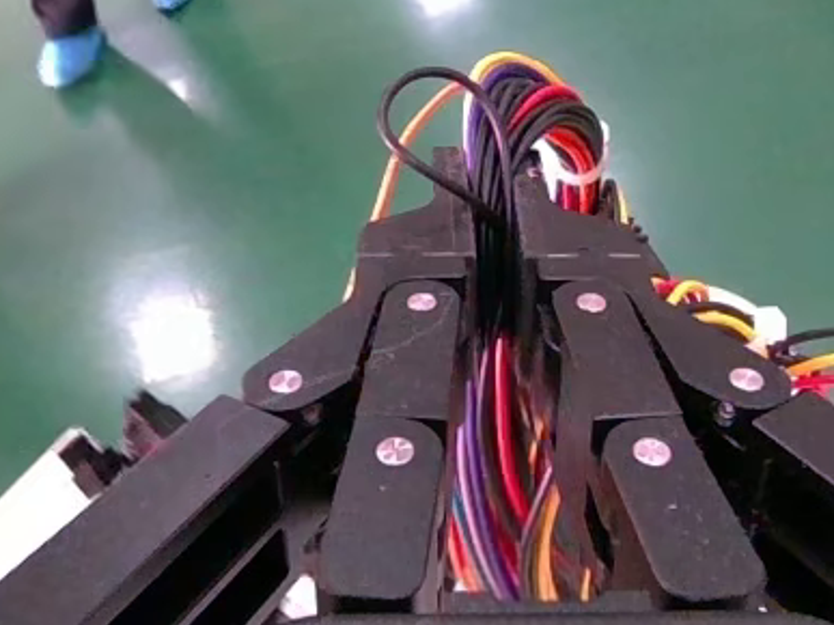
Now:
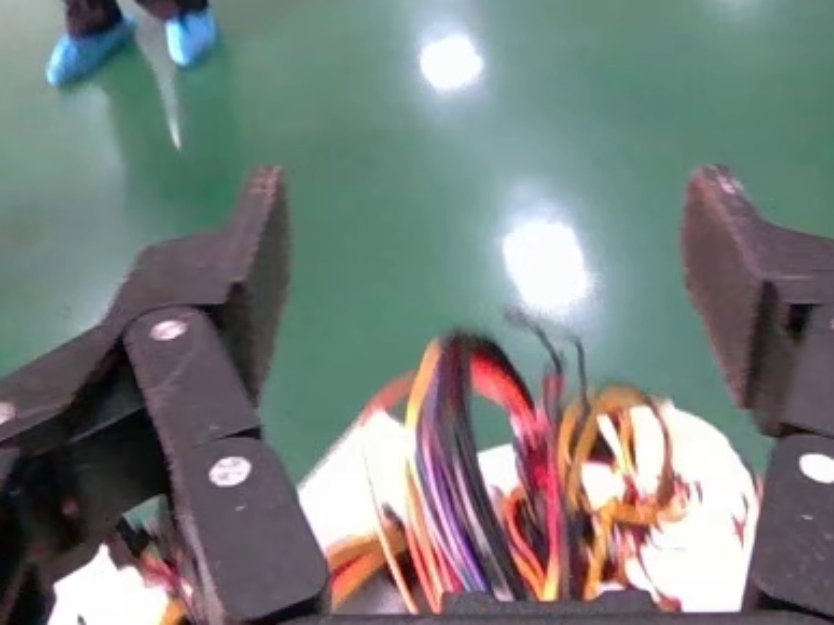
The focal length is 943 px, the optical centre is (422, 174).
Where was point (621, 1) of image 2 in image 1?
out of view
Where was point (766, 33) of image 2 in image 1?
out of view
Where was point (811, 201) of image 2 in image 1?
[822, 78]
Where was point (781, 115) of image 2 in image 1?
out of view
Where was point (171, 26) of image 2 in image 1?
out of view
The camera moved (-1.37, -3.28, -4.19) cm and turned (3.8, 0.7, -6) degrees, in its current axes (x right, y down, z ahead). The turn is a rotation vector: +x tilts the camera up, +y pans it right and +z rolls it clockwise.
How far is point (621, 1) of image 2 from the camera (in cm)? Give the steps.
Match in image 1: out of view, so can't triangulate
Depth by eye ≈ 223.7 cm
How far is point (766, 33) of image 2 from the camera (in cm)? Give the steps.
Match in image 1: out of view, so can't triangulate
Depth by eye ≈ 202.2 cm
